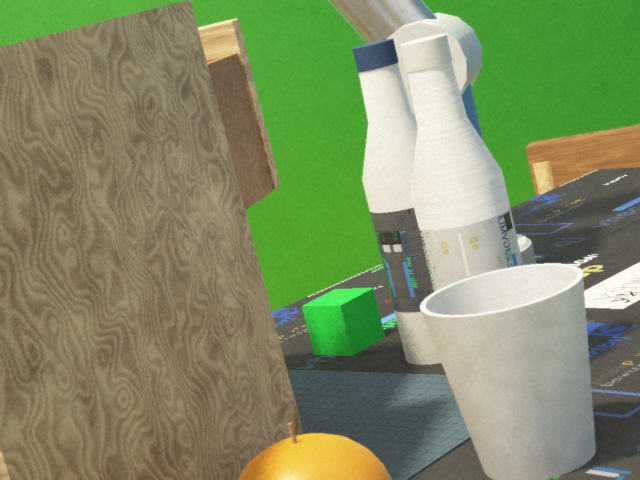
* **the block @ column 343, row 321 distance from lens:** 108cm
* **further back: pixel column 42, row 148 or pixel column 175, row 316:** pixel column 175, row 316
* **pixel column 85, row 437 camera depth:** 61cm
